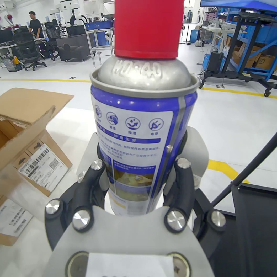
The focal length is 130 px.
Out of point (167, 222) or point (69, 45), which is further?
point (69, 45)

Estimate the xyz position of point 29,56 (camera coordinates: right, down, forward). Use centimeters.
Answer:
(-320.4, -238.5, 324.0)

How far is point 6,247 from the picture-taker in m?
0.247

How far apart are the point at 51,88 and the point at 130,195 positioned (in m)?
2.982

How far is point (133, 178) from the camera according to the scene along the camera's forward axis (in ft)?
0.282

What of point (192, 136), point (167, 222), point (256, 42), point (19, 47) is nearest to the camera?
point (167, 222)

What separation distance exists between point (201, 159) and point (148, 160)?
1.58 inches

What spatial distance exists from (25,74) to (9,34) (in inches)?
47.74

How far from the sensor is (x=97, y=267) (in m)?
0.043

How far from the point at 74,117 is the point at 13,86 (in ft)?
11.130

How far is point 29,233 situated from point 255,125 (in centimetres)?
184.8

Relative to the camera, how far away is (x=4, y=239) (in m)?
0.226

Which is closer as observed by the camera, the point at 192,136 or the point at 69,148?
the point at 192,136

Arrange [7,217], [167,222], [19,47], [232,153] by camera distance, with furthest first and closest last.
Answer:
1. [19,47]
2. [232,153]
3. [7,217]
4. [167,222]

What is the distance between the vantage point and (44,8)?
376.2cm

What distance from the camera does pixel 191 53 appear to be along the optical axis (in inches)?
131.05

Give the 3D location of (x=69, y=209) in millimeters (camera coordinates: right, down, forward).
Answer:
(-39, 40, 69)

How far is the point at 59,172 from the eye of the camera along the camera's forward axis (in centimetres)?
33.5

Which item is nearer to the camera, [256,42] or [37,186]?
[37,186]

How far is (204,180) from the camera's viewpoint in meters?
0.901

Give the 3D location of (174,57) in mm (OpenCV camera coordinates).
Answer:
(18, -41, 62)

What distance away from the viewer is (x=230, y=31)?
1.816m

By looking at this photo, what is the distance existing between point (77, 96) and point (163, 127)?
2.301m
